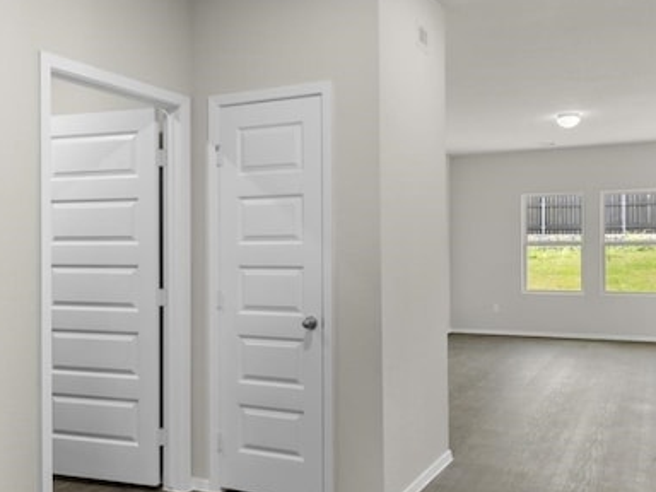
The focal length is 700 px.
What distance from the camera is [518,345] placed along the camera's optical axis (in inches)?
360

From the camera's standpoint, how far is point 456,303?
35.1 ft

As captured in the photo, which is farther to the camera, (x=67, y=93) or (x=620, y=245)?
(x=620, y=245)

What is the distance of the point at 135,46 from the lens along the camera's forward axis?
3.41m

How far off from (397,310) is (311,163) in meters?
0.85

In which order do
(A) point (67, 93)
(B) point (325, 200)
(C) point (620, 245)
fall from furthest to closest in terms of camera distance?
1. (C) point (620, 245)
2. (A) point (67, 93)
3. (B) point (325, 200)

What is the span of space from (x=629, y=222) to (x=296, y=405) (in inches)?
296

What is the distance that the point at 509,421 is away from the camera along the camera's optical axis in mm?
5190

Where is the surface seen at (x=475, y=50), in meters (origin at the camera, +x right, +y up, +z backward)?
(1.10, 1.45, -5.18)

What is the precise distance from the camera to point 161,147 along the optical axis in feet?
12.3

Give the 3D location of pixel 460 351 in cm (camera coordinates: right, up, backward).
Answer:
(167, -133, -877)

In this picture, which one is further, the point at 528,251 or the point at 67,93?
the point at 528,251

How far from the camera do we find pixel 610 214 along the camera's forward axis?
967 cm

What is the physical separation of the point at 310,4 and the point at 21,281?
188cm

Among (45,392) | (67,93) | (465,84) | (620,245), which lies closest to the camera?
(45,392)

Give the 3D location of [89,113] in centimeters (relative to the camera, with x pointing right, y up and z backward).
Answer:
(-135, 75, -396)

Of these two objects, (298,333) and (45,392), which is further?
(298,333)

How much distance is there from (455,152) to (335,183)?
736cm

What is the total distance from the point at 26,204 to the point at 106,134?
1.13 metres

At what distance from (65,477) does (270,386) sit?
137 cm

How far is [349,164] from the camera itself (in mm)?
3372

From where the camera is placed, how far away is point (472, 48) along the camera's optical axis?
5142 millimetres

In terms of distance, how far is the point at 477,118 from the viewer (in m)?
7.73
